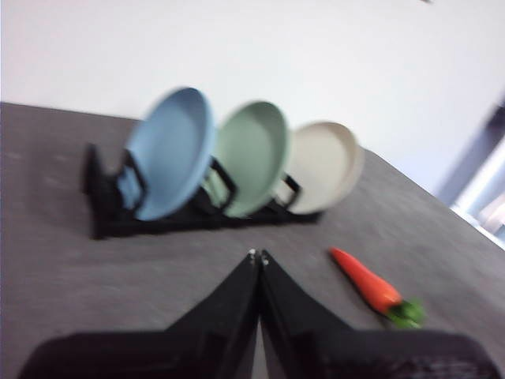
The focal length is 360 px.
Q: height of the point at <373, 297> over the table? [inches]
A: 0.8 inches.
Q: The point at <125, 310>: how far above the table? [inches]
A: 0.0 inches.
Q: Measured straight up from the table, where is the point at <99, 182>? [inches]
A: 3.0 inches.
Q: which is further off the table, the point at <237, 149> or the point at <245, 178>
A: The point at <237, 149>.
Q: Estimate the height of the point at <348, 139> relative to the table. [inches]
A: 6.4 inches.
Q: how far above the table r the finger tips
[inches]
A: 10.2 inches.
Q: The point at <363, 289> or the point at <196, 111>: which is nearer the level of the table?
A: The point at <363, 289>.
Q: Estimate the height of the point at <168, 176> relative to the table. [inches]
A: 3.0 inches.
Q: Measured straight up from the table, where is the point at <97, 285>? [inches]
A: 0.0 inches.
